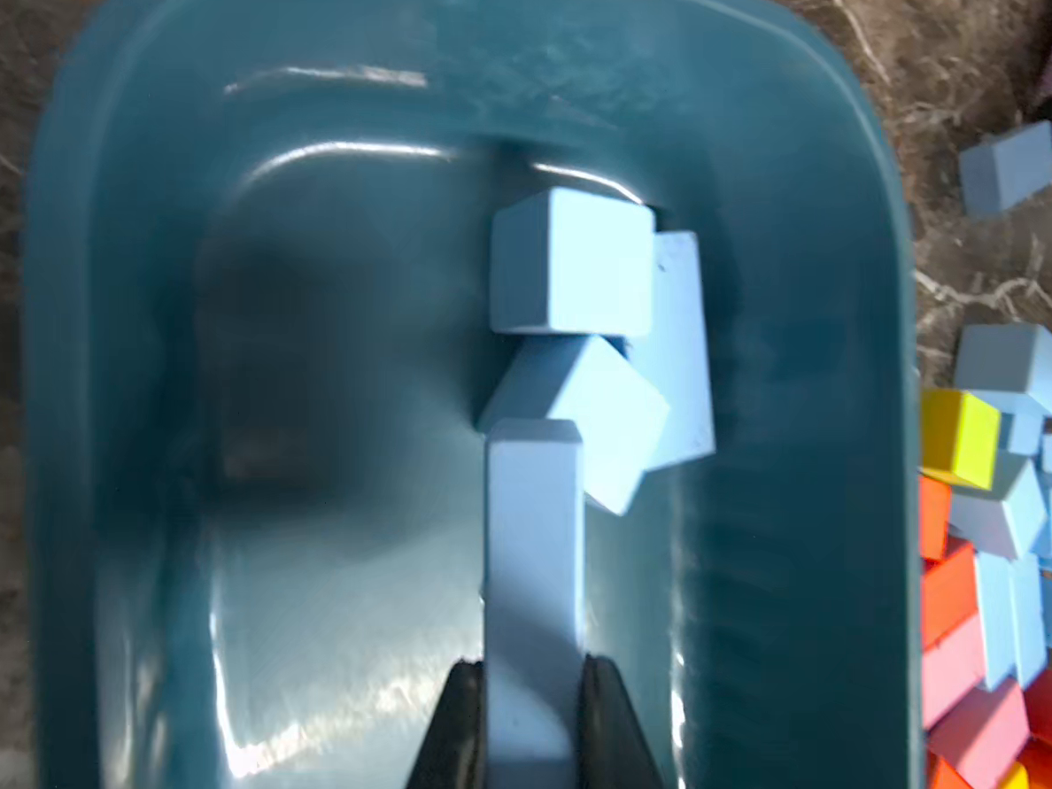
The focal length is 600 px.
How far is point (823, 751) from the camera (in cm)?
14.4
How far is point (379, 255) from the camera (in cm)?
14.3
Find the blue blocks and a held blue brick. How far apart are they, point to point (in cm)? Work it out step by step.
Blue blocks: pixel (574, 260), depth ≈ 13.4 cm
Held blue brick: pixel (536, 550), depth ≈ 8.7 cm
Difference in the image plane ≈ 4.7 cm
Depth difference = 13.4 - 8.7 = 4.7 cm
Straight-line distance = √(difference in the image plane² + depth difference²) = √(4.7² + 4.7²) = 6.6 cm
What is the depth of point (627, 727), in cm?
7.6
